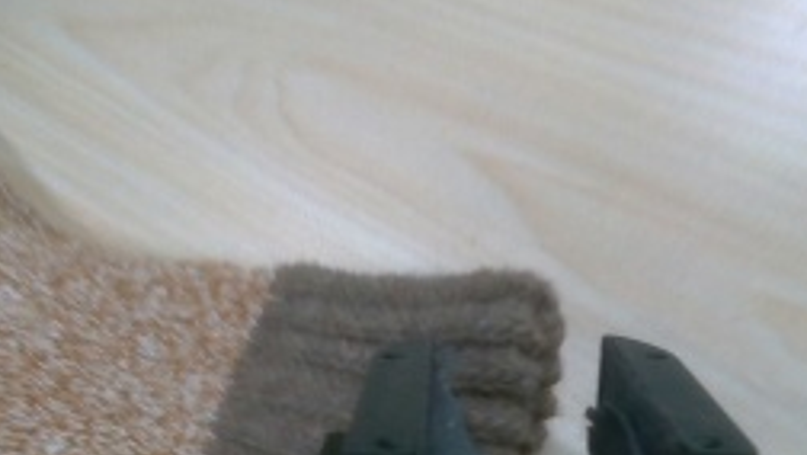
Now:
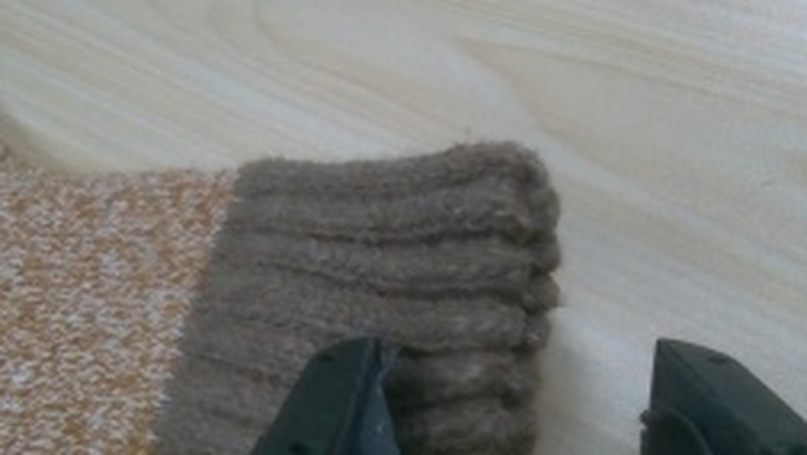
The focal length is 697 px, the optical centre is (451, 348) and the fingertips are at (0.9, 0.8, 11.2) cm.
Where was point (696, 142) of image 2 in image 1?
[676, 274]
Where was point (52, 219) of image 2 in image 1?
[91, 297]
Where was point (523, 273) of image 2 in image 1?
[533, 382]
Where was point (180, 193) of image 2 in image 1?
[218, 287]
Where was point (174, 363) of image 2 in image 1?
[208, 445]
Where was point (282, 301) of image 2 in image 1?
[312, 394]
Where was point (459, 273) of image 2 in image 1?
[479, 376]
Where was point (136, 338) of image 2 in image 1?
[171, 418]
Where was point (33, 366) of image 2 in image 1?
[67, 437]
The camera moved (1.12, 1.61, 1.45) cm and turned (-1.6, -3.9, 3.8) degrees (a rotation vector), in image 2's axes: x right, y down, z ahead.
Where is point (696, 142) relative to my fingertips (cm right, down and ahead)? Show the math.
In image 1: (676, 274)
Lens distortion: small
Corrected for the turn = (676, 274) rotated by (1.6, 3.9, -3.8) degrees = (724, 235)
Shift in y = 235 − 142 = 93 px
Pixels from centre = 235 − 348 = -113 px
Depth = (focal length × move down − pixels from centre × move ahead) ÷ shift = (697 × 1.61 − (-113) × 1.45) ÷ 93 = (1122.17 − (-163.85)) ÷ 93 = 1286.02 ÷ 93 = 13.8 cm
Right of the camera = (x − centre x) × depth ÷ focal length = (696 − 451) × 13.8 ÷ 697 = 4.9 cm
Down from the camera = (y − centre y) × depth ÷ focal length = (142 − 348) × 13.8 ÷ 697 = -4.1 cm
From the fingertips = (right, down, depth) − fingertips = (4.9, -4.1, 13.8) − (0.9, 0.8, 11.2) = (4.0, -4.9, 2.6) cm
Between the fingers? no
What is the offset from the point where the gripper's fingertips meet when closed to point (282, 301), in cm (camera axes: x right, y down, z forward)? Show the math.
In image 1: (312, 394)
Lens distortion: small
Corrected for the turn = (312, 394) rotated by (1.6, 3.9, -3.8) degrees = (364, 382)
Shift in x = 364 − 282 = 82 px
Pixels from centre = 364 − 451 = -87 px
Depth = (focal length × move right − pixels from centre × move ahead) ÷ shift = (697 × 1.12 − (-87) × 1.45) ÷ 82 = (780.64 − (-126.15)) ÷ 82 = 906.79 ÷ 82 = 11.1 cm
Right of the camera = (x − centre x) × depth ÷ focal length = (282 − 451) × 11.1 ÷ 697 = -2.7 cm
Down from the camera = (y − centre y) × depth ÷ focal length = (301 − 348) × 11.1 ÷ 697 = -0.7 cm
From the fingertips = (right, down, depth) − fingertips = (-2.7, -0.7, 11.1) − (0.9, 0.8, 11.2) = (-3.6, -1.5, -0.1) cm
Between the fingers? maybe
